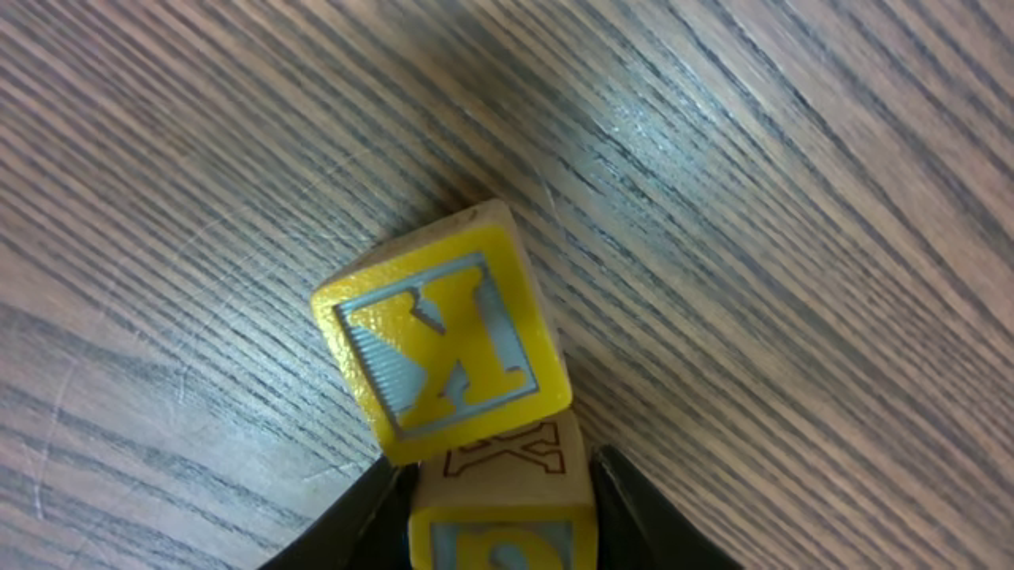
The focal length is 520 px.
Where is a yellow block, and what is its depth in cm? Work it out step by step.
Position in the image: (428, 314)
Opposite edges: (342, 373), (540, 300)
Size in the image = sqrt((540 - 342)^2 + (373 - 300)^2) = 211 px
Physical size ≈ 3.0 cm
Distance from the camera = focal length * physical size / size in the image = 520 * 3.0 / 211 = 7.4 cm
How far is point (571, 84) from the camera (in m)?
0.09
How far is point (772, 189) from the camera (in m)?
0.10
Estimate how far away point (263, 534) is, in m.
0.12
